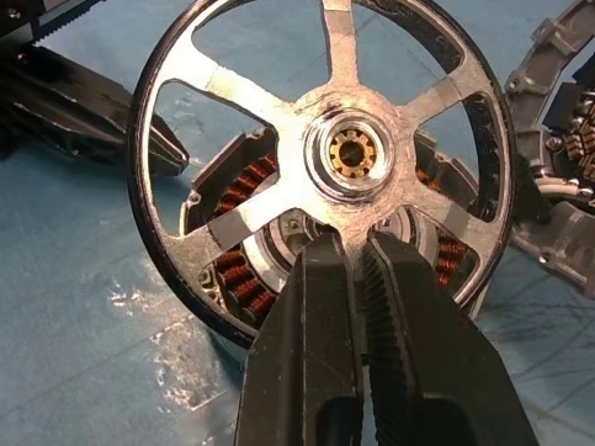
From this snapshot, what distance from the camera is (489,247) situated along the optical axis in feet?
0.357

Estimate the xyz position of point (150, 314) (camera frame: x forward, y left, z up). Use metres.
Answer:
(0.159, 0.048, -0.030)

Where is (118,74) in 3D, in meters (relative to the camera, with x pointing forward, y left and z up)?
(0.230, 0.087, 0.072)

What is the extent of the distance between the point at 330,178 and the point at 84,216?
12.0 centimetres

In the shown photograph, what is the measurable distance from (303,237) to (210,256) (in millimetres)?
42

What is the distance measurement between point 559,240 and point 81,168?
0.173m

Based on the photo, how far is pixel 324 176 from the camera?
0.099 metres

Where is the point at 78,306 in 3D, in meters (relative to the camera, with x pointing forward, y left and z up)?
(0.160, 0.072, -0.027)

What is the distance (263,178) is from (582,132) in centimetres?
9.4

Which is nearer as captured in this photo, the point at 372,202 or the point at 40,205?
the point at 372,202

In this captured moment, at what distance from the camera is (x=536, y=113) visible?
144mm

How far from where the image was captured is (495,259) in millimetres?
110

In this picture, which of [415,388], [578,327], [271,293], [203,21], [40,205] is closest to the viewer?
[415,388]

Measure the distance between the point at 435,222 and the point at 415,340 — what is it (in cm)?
4.0

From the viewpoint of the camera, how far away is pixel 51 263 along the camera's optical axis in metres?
0.169

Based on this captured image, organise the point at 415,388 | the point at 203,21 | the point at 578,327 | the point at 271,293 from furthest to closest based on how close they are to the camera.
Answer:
the point at 578,327, the point at 271,293, the point at 203,21, the point at 415,388

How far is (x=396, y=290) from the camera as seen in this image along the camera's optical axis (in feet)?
0.252

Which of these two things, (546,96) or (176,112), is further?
(176,112)

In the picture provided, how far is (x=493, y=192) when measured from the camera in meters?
0.114

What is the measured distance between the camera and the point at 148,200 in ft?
0.323

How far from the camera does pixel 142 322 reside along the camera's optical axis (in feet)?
0.518

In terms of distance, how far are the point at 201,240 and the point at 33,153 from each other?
136 mm

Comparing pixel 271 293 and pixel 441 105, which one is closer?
pixel 441 105
